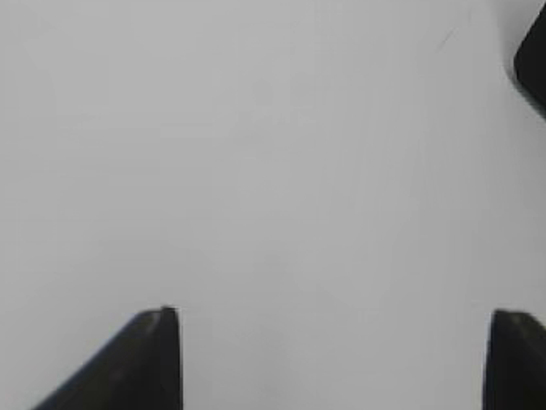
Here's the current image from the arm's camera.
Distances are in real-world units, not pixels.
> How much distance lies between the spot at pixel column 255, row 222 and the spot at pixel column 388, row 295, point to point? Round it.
8 cm
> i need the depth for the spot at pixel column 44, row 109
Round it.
48 cm
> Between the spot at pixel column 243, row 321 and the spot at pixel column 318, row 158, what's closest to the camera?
The spot at pixel column 243, row 321
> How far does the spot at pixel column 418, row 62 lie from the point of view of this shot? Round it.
50 cm
